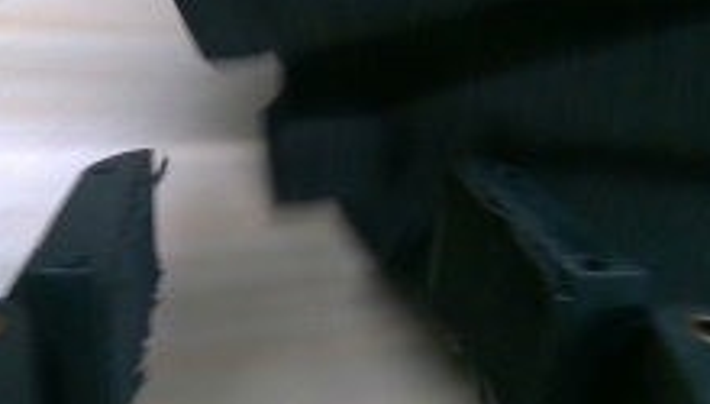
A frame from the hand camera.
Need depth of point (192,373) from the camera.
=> About 13.2 centimetres.
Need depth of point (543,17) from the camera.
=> About 11.9 centimetres.
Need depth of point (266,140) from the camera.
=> About 16.2 centimetres.
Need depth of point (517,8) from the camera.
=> About 11.8 centimetres.
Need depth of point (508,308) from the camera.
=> About 8.6 centimetres.
